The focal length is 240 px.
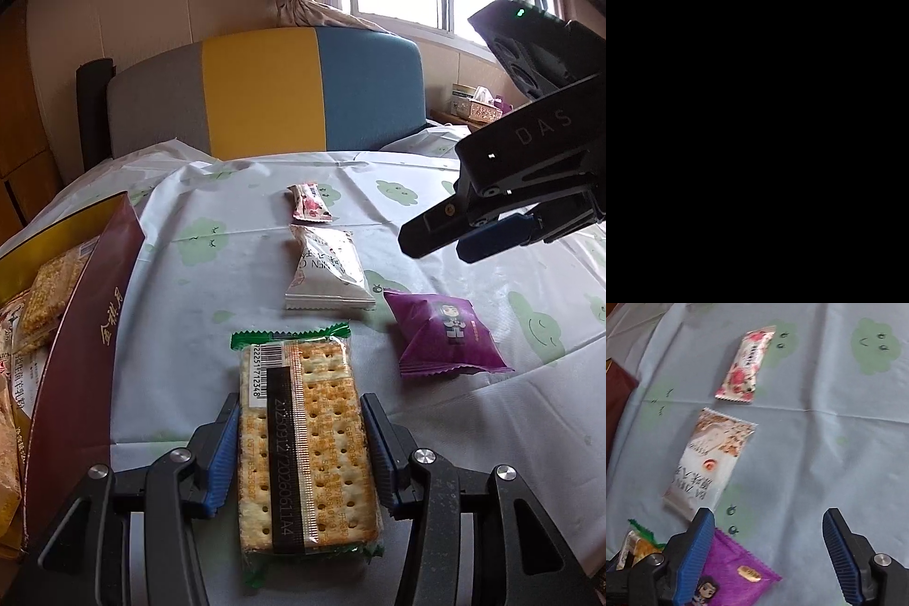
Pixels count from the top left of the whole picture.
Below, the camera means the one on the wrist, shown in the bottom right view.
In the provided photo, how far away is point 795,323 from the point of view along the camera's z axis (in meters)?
0.208

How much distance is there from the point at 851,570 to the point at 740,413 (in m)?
0.149

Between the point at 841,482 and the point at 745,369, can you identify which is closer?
the point at 841,482

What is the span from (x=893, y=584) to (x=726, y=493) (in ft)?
0.435

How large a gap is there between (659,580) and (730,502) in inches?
3.91

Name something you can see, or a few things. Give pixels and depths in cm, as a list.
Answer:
- purple packet (730,590): 12.3 cm

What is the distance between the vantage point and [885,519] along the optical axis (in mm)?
129

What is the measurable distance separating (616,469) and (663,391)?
0.102 metres

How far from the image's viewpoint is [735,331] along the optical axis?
233 mm

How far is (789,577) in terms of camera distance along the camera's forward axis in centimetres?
13.8

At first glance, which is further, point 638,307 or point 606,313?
point 606,313

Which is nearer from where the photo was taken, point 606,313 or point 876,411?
point 876,411

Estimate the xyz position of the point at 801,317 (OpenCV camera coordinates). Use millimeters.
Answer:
(43, -137, 208)

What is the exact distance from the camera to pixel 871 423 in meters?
0.152

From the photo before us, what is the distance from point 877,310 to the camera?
0.179 meters

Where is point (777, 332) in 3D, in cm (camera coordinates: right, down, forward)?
(1.9, -11.9, 21.2)

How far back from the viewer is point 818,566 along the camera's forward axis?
0.441 ft

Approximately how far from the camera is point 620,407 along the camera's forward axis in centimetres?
24.4
